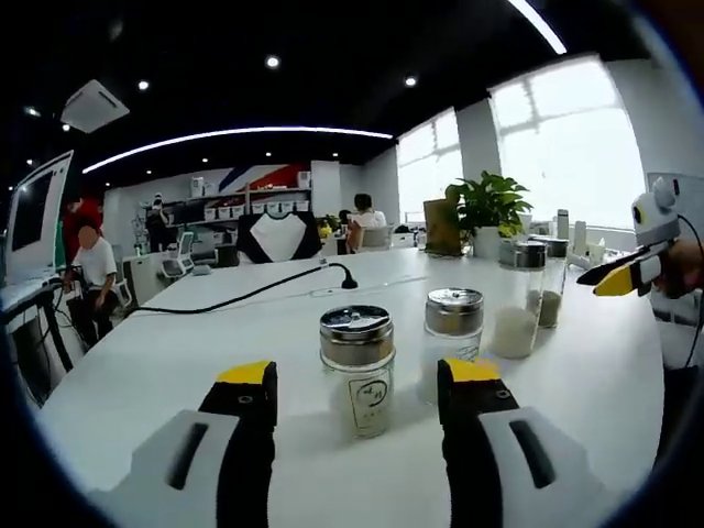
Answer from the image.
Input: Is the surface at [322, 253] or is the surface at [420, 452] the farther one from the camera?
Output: the surface at [322, 253]
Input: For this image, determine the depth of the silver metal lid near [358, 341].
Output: 114 mm
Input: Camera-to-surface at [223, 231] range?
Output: 4287 mm
